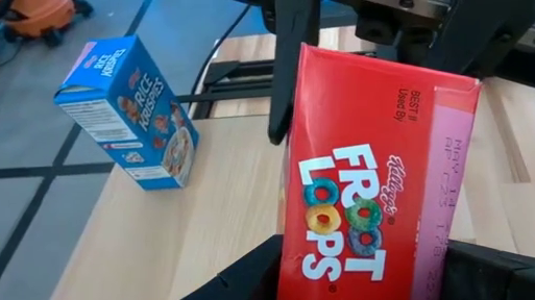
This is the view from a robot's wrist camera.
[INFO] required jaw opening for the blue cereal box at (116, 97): 7.9 centimetres
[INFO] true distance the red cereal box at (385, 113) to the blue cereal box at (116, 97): 23.4 centimetres
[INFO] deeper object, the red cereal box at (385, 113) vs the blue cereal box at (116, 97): the blue cereal box
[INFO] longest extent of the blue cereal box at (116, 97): 12.9 centimetres
